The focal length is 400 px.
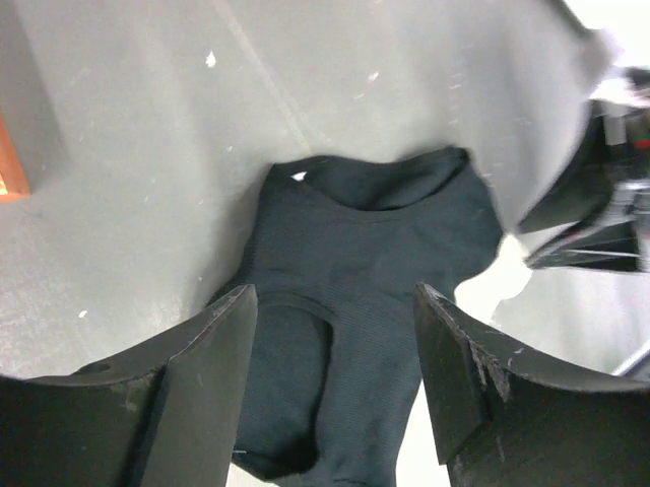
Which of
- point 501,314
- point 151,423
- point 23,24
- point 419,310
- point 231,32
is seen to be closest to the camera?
point 151,423

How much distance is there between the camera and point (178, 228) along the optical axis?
0.231 metres

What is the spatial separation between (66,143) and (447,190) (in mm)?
250

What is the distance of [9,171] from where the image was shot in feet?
0.596

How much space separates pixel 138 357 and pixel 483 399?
0.070m

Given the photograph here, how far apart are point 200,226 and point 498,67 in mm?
282

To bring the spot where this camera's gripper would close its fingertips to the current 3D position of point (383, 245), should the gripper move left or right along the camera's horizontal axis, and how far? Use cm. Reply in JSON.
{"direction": "right", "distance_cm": 3.8}

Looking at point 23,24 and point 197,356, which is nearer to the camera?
point 197,356

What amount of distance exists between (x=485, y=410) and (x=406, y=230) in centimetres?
22.8

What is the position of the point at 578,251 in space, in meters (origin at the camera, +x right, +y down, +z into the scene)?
(0.185, 0.005, 0.294)

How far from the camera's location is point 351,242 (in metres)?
0.277

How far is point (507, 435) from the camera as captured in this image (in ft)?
0.221

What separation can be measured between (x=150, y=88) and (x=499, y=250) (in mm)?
297

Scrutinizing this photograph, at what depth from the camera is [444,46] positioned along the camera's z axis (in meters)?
0.310

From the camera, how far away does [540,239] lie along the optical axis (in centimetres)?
37.9

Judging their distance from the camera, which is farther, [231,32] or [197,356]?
[231,32]

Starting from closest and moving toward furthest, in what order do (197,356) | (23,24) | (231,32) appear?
1. (197,356)
2. (23,24)
3. (231,32)

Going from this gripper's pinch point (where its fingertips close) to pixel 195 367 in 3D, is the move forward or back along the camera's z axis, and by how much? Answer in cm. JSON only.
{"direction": "back", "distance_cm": 6.2}

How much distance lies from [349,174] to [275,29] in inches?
4.04

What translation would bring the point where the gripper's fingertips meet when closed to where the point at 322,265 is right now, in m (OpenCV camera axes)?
(-0.006, -0.005, 0.120)

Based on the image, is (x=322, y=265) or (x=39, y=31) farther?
(x=322, y=265)

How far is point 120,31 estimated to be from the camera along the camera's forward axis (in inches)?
8.24

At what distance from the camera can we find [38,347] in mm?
203

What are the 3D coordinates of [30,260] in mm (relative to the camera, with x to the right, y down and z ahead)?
(-152, 8, 199)

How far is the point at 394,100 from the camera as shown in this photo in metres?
0.292

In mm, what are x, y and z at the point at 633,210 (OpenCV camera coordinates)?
(187, -21, 241)

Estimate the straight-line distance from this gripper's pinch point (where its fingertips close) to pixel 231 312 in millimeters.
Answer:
45
